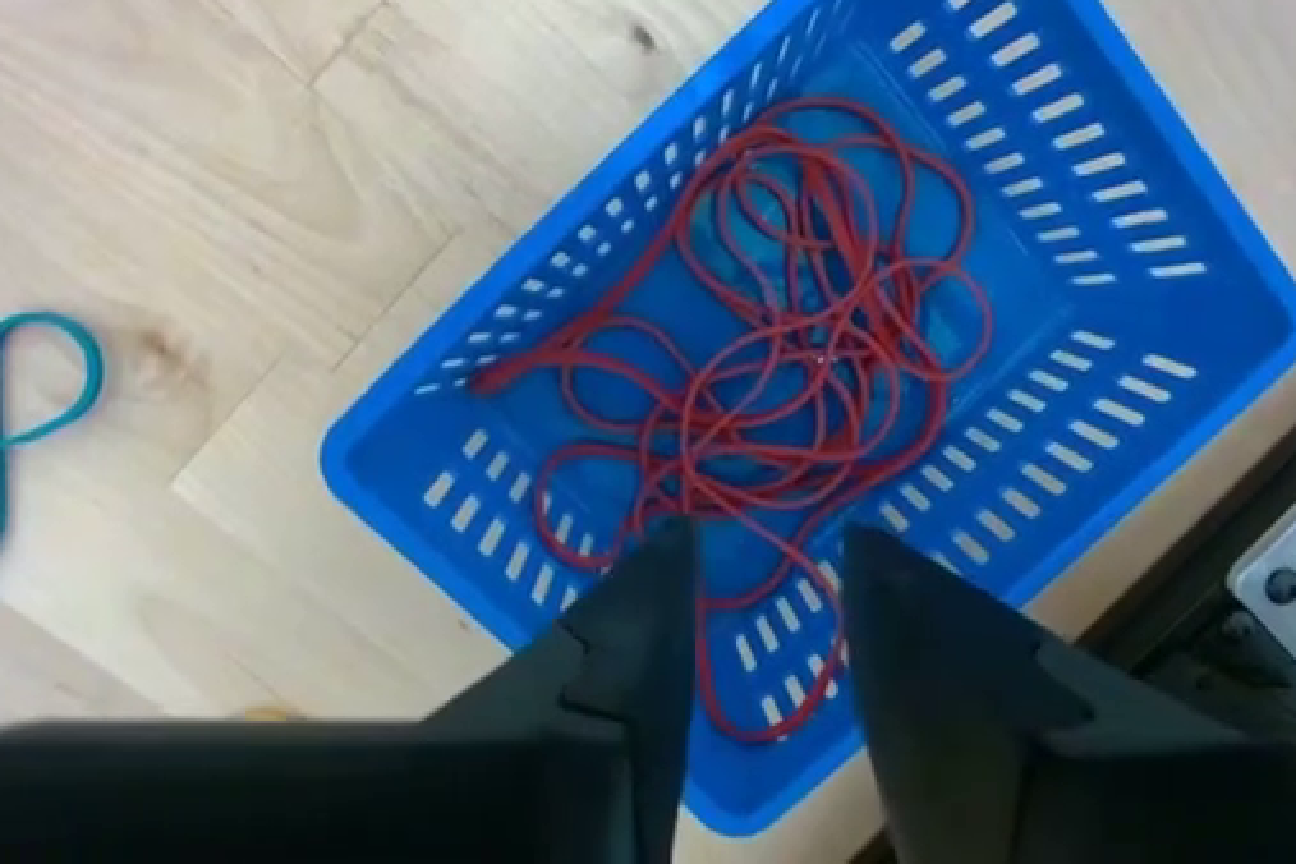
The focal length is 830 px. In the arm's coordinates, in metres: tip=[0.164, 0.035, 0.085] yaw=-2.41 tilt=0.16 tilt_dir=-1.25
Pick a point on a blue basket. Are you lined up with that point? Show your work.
Blue basket: at (1271, 302)
Spot straight below the gripper: (719, 403)
Offset right in the image ~ 0.099 m
Offset up in the image ~ 0.028 m
Image right, in the arm's axes = (cos(yaw), sin(yaw)) = (cos(-2.41), sin(-2.41)) = (-0.744, -0.668)
Image up, in the arm's axes = (-sin(yaw), cos(yaw)) = (0.668, -0.744)
Move = offset right * image right + offset up * image up = 0.099 * (-0.744, -0.668) + 0.028 * (0.668, -0.744) = (-0.055, -0.087) m
Target = tip + move = (0.164, 0.035) + (-0.055, -0.087) = (0.109, -0.052) m
Length of the move = sqrt((-0.055)**2 + (-0.087)**2) = 0.103 m
Lined up (within 0.02 m)? 0.103 >= 0.02, so no
